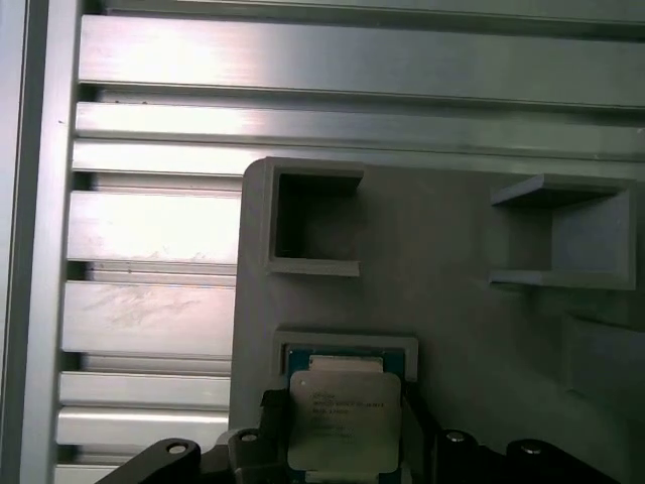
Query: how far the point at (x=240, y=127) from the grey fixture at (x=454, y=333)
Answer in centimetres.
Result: About 13.0 centimetres apart.
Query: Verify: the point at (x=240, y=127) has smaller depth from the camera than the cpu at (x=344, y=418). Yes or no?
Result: no
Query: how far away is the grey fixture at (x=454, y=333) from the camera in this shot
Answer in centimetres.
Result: The grey fixture at (x=454, y=333) sits about 17.0 centimetres away.
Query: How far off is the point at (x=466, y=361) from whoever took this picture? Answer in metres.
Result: 0.170 metres, roughly.
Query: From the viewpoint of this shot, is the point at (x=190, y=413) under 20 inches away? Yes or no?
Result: yes
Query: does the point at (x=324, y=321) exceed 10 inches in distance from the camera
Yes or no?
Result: no
